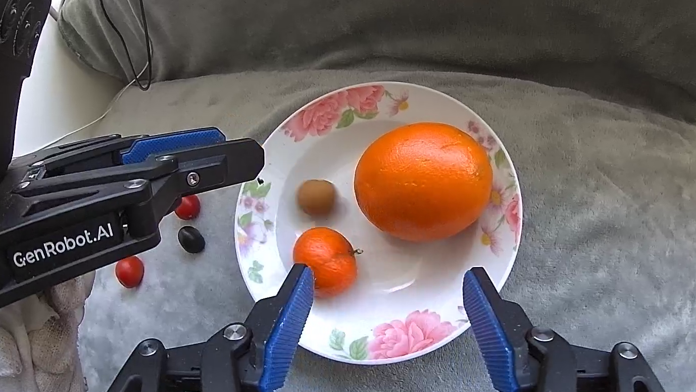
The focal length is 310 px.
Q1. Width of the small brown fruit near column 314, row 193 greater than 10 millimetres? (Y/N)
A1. Y

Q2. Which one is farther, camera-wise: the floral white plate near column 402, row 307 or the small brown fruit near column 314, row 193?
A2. The small brown fruit, it's more distant.

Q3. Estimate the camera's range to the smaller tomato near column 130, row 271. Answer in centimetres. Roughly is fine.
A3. Maybe 21 centimetres.

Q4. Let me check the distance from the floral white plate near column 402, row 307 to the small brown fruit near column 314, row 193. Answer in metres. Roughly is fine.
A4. Close to 0.09 metres.

